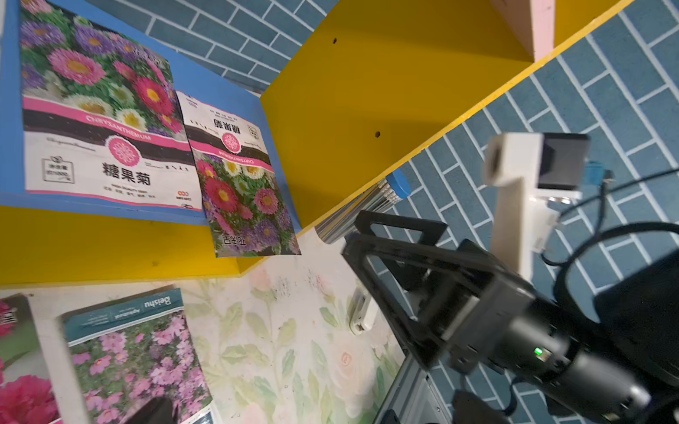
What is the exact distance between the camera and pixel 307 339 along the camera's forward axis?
18.44 inches

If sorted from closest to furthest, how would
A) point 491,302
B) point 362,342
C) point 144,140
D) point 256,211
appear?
1. point 491,302
2. point 144,140
3. point 256,211
4. point 362,342

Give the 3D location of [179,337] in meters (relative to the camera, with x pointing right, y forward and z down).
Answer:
(-0.182, 0.306, 0.133)

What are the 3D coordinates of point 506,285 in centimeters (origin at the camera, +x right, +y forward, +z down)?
(7.8, 14.5, 3.3)

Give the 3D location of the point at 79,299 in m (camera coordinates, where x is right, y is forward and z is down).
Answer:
(-0.256, 0.258, 0.080)

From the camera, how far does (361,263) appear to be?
164 millimetres

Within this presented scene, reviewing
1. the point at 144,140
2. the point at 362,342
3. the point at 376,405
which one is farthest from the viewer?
the point at 362,342

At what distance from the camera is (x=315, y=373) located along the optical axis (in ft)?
1.47

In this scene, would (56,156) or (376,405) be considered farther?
(376,405)

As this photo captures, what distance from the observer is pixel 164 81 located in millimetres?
283

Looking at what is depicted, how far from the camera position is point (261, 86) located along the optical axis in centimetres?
77.2

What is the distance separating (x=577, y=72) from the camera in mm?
558

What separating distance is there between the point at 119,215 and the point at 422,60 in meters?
0.29

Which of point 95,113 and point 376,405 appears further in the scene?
point 376,405

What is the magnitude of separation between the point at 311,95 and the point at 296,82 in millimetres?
34

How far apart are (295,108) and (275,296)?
0.27m

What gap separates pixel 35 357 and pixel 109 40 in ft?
0.87

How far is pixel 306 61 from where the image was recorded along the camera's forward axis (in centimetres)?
37.9

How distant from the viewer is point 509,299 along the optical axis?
0.476 ft

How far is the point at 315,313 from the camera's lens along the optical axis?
0.51m

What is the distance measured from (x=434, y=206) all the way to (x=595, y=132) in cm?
28.4

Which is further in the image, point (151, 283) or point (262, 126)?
point (262, 126)

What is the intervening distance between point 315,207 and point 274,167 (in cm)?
7.6
